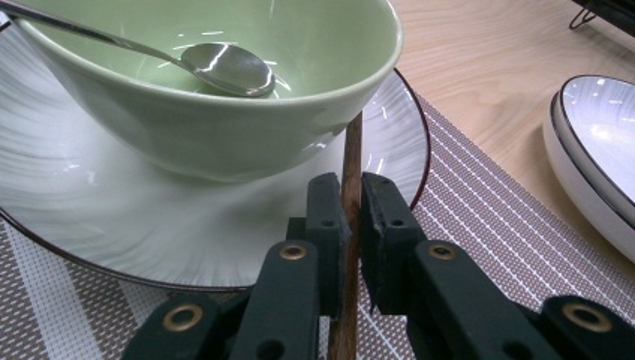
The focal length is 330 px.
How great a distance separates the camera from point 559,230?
18.7cm

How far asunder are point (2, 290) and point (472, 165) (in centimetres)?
22.4

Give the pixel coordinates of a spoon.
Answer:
(225, 66)

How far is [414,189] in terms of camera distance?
0.129 m

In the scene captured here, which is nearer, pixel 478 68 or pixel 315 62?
pixel 315 62

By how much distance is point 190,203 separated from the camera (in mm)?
132

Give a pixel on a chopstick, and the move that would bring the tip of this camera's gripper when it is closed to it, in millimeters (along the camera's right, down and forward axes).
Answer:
(349,179), offset (0, -8, -13)

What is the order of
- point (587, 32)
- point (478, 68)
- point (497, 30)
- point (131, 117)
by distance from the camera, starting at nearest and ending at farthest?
point (131, 117), point (478, 68), point (497, 30), point (587, 32)

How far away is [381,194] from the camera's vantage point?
0.290 ft

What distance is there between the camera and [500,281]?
0.155 m

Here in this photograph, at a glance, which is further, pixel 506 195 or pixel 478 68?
pixel 478 68

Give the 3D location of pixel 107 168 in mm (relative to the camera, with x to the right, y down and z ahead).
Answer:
(-85, -4, 130)

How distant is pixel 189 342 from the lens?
4.9cm

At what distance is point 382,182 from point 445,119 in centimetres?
15.3

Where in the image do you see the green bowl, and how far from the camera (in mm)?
[225,113], 77 mm

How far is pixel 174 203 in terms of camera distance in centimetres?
13.0

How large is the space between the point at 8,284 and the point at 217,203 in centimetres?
7.0

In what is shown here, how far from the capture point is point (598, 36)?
442mm

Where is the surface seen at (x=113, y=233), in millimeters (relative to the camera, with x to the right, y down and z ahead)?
(-72, 19, 113)

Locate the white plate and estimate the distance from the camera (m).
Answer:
(90,218), 0.114 m

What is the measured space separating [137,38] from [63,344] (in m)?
0.118
